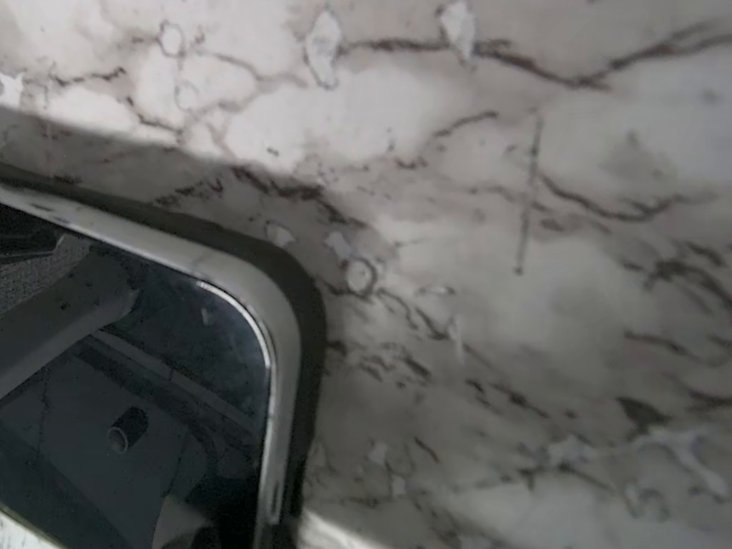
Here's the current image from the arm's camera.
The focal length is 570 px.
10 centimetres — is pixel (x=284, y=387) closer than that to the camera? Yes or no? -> Yes.
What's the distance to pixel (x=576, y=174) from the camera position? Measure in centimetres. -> It's 7.9 centimetres away.
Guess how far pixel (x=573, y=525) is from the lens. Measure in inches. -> Roughly 3.7 inches from the viewpoint.
